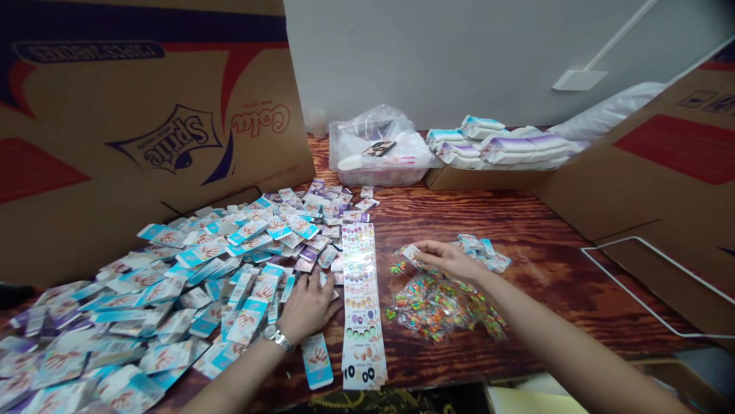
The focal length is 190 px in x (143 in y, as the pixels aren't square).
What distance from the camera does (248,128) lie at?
0.406 metres

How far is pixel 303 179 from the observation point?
65.4 centimetres

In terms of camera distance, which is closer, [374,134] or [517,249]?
[517,249]

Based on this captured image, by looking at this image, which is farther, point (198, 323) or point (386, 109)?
point (386, 109)

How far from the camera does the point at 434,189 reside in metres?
0.722

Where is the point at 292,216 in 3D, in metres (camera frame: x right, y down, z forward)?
(-0.178, 0.030, 0.432)

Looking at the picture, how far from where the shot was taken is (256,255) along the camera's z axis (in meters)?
0.387

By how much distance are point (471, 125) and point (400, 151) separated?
10.16 inches

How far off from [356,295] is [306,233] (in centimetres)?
19.8

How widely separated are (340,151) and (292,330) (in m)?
0.616

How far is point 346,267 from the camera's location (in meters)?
0.412

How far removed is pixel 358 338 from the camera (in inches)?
12.54

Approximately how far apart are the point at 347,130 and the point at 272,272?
690mm

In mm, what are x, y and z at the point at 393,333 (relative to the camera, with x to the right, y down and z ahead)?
(49, 327, 367)

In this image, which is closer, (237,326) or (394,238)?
(237,326)

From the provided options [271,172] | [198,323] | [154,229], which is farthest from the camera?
[271,172]

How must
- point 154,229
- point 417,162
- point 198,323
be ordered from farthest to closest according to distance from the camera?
point 417,162 → point 154,229 → point 198,323

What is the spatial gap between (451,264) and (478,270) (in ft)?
0.130

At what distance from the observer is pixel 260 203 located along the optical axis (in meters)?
0.492

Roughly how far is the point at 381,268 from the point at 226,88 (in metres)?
0.586

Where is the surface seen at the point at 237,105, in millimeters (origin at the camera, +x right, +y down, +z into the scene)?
(-260, -270, 358)

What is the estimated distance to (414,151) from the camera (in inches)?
24.31

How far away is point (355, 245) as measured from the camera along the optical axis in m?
0.455
